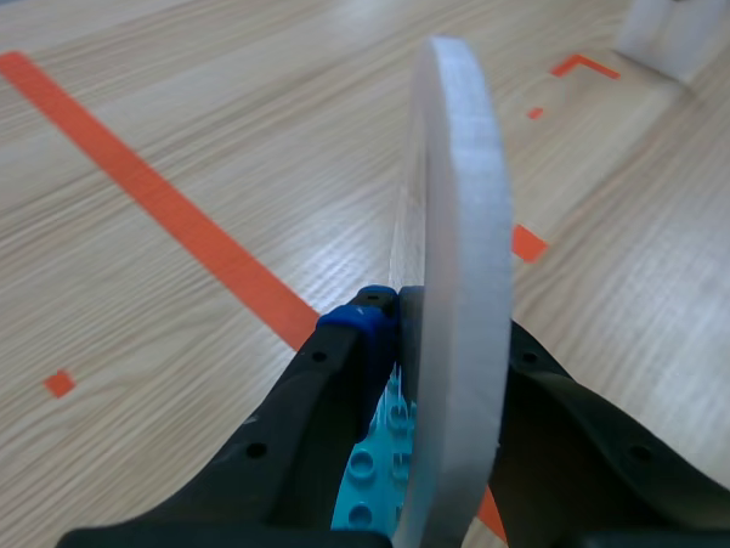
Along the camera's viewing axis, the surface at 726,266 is 245 millimetres out.
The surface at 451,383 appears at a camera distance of 64 millimetres.
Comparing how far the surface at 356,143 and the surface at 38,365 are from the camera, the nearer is the surface at 38,365.
